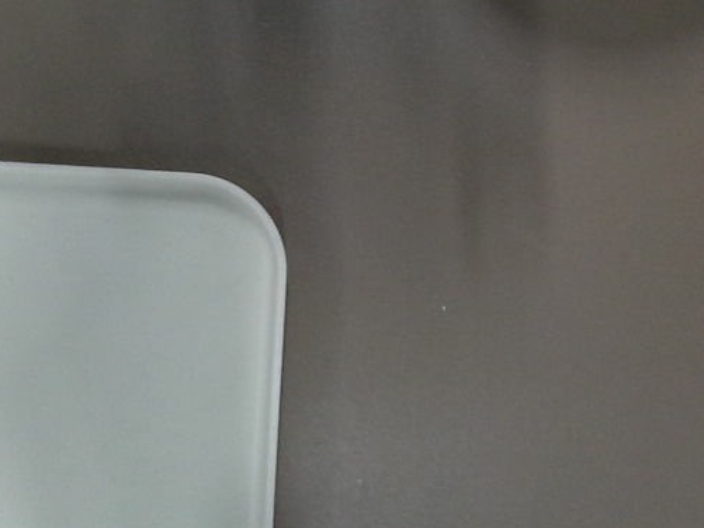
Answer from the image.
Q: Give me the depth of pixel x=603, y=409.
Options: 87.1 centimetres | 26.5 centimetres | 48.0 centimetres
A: 26.5 centimetres
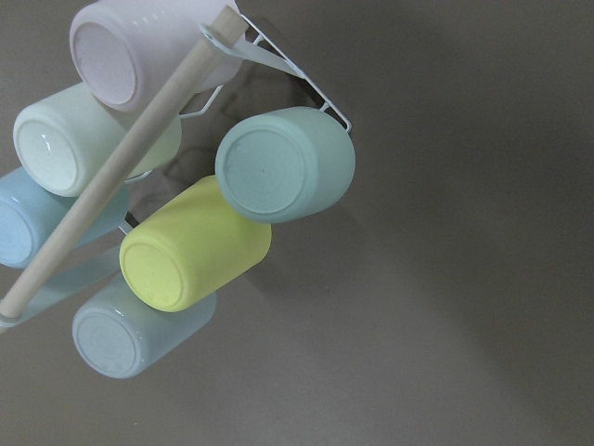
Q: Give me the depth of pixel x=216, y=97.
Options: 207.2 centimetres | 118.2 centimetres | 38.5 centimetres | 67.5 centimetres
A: 38.5 centimetres
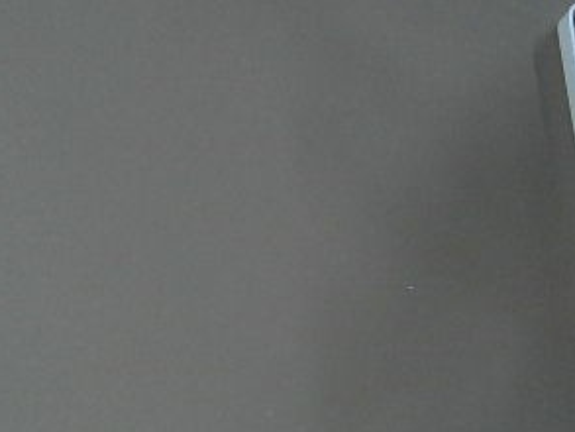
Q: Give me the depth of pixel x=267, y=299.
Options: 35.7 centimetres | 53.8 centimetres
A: 35.7 centimetres
